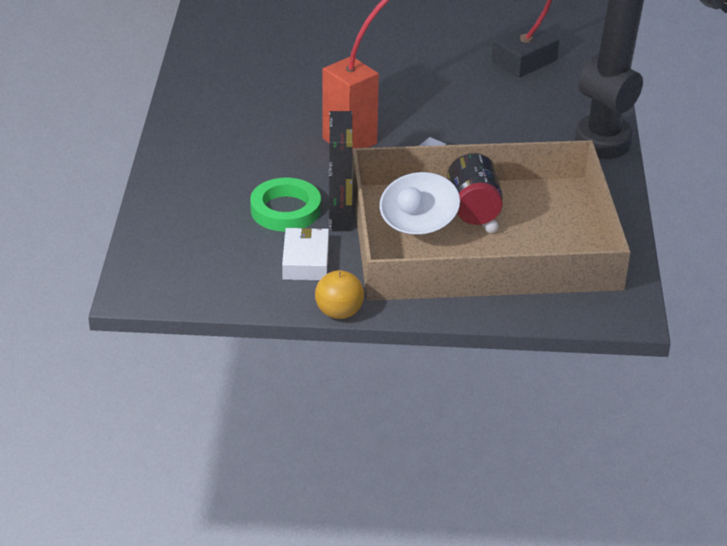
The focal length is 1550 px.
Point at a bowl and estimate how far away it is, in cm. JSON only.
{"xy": [432, 210], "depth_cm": 247.5}
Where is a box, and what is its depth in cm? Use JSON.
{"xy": [341, 170], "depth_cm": 243.1}
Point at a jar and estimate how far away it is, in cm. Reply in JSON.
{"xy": [476, 188], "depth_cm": 244.1}
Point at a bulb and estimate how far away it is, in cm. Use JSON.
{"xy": [490, 227], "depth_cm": 248.9}
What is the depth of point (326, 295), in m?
2.300
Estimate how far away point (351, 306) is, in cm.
230.4
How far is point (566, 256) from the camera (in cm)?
235.1
